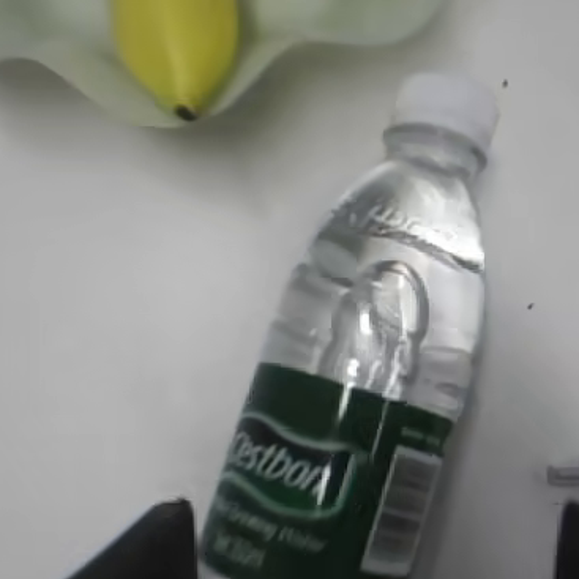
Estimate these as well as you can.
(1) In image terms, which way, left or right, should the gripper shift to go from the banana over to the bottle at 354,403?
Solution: Right
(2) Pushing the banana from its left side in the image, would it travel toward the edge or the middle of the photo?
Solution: The middle
